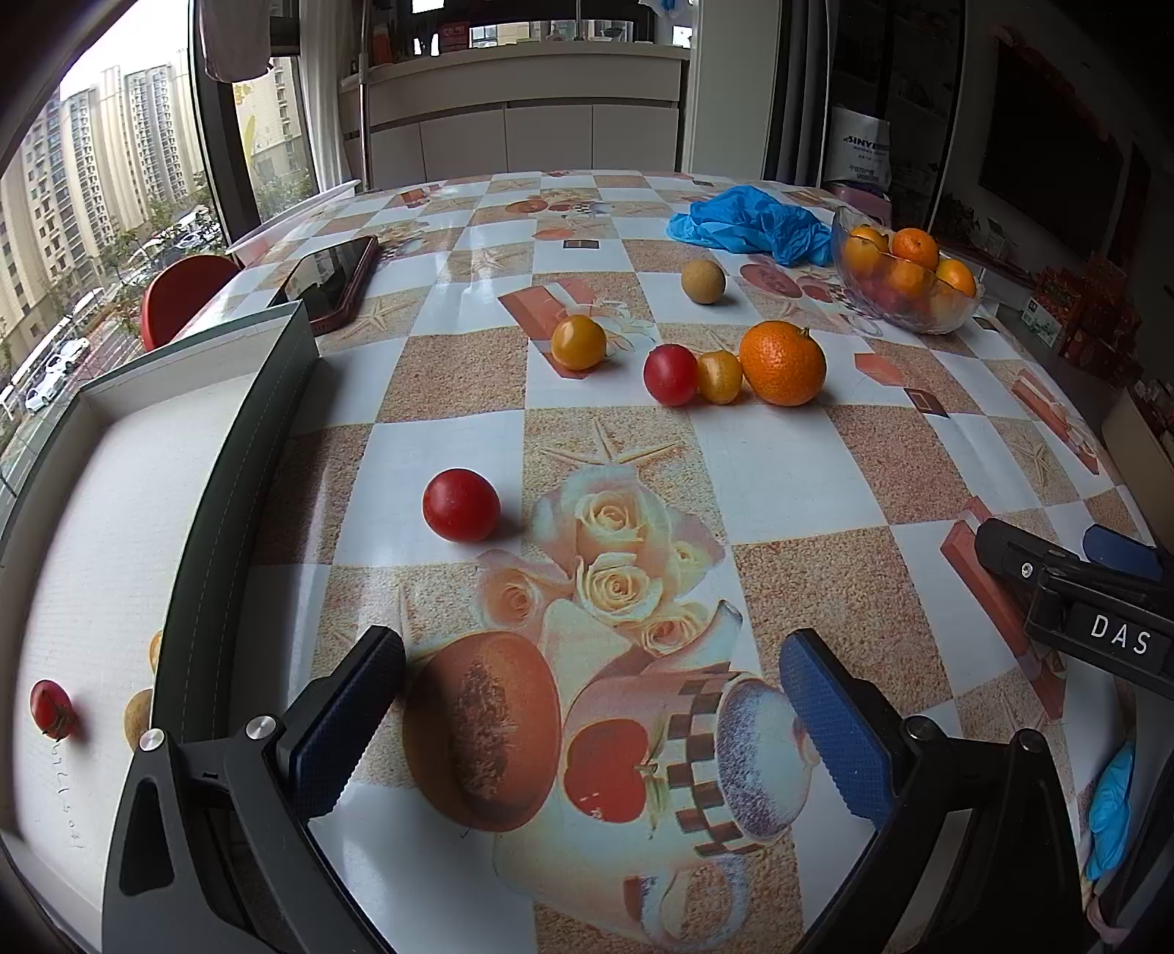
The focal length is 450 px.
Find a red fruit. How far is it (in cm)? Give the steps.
Position in the image: (462, 508)
Edge pixels: (461, 468), (461, 541)
Apparent size = 541 − 468 = 73 px
Physical size ≈ 2.1 cm
Distance = focal length × physical size ÷ apparent size = 450 × 2.1 ÷ 73 = 12.9 cm
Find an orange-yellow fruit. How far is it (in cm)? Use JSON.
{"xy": [784, 365], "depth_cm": 15.6}
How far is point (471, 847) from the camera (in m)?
0.081
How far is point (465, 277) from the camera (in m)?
0.255
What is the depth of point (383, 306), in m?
0.236
